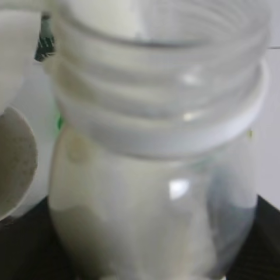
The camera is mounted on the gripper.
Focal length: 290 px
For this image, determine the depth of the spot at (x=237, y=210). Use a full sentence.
From the viewpoint of this photo, the spot at (x=237, y=210) is 84 millimetres away.
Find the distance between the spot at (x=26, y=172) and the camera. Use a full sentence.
The depth at the spot at (x=26, y=172) is 213 millimetres.
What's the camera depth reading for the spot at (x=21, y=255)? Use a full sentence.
The z-distance from the camera to the spot at (x=21, y=255) is 66 millimetres.
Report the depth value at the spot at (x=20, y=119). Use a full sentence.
The spot at (x=20, y=119) lies at roughly 211 millimetres from the camera.
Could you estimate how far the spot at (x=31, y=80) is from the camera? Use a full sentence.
The distance between the lens and the spot at (x=31, y=80) is 339 millimetres.
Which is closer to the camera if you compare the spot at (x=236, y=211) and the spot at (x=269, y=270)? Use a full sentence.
Comparing the spot at (x=236, y=211) and the spot at (x=269, y=270), the smaller distance from the camera belongs to the spot at (x=269, y=270).
